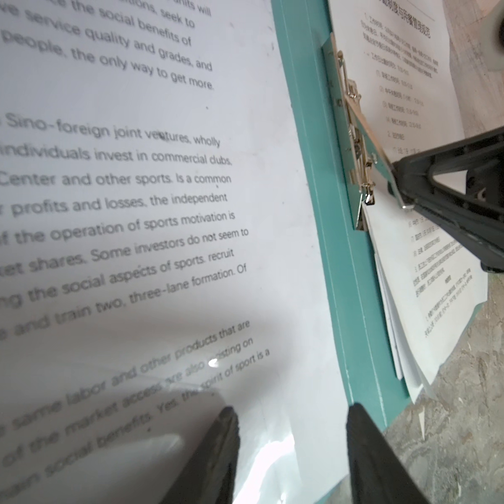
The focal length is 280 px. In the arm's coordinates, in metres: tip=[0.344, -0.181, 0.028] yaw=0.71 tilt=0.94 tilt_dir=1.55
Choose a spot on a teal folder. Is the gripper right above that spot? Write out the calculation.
Teal folder: at (373, 387)
Where the gripper would land: (259, 411)
Offset right in the image ≈ 0.079 m
Offset up in the image ≈ -0.005 m (measured parallel to the ground, though from here the point appears above the landing spot)
Image right, in the arm's axes = (cos(yaw), sin(yaw)) = (cos(0.71), sin(0.71)) = (0.758, 0.652)
Image up, in the arm's axes = (-sin(yaw), cos(yaw)) = (-0.652, 0.758)
Move = offset right × image right + offset up × image up = 0.079 × (0.758, 0.652) + (-0.005) × (-0.652, 0.758) = (0.063, 0.048) m
Goal = tip + move = (0.344, -0.181) + (0.063, 0.048) = (0.407, -0.133) m
Distance to move = √(0.063² + 0.048²) = 0.079 m
Lined up (within 0.02 m)? 0.079 ≥ 0.02, so no
